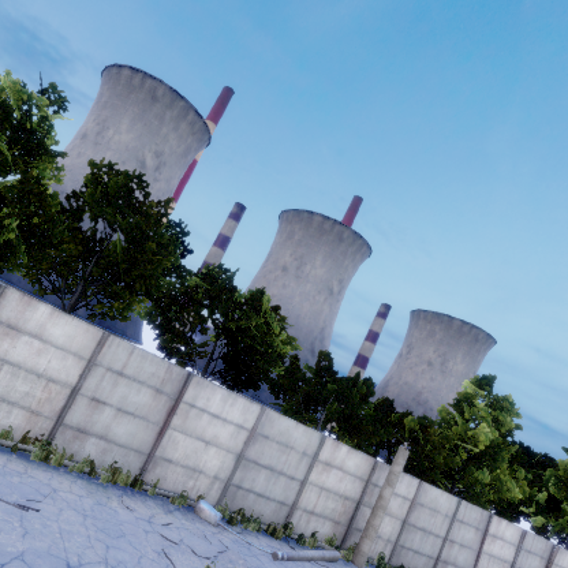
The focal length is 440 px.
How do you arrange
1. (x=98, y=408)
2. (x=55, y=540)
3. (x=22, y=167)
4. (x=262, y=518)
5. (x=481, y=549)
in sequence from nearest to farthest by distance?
(x=55, y=540), (x=98, y=408), (x=22, y=167), (x=262, y=518), (x=481, y=549)

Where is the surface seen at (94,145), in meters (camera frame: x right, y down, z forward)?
(-33.97, -24.70, 74.32)

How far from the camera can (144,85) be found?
7658cm

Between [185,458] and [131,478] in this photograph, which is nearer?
[131,478]

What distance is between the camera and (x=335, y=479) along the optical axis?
673 inches

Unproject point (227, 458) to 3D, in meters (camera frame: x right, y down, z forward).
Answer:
(-2.00, 5.87, 14.52)

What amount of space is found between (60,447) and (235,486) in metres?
6.05

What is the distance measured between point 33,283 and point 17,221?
294cm

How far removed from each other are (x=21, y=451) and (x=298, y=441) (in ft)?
30.3

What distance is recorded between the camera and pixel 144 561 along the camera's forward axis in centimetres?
890

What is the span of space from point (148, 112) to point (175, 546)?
79.9 m

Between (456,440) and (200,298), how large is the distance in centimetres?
1614

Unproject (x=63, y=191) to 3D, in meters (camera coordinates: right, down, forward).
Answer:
(-37.82, -15.74, 70.31)

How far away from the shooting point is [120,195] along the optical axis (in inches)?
609

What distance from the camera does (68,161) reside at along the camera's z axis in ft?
242

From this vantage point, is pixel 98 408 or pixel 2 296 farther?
pixel 98 408

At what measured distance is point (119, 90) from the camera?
76869 millimetres

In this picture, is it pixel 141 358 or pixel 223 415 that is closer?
pixel 141 358

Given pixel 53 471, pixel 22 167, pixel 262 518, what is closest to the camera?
pixel 53 471

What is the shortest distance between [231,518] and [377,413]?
11.4 meters

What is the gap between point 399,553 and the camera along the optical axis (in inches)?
753

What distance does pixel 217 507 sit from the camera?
47.2ft

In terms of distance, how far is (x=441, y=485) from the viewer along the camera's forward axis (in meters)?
26.7
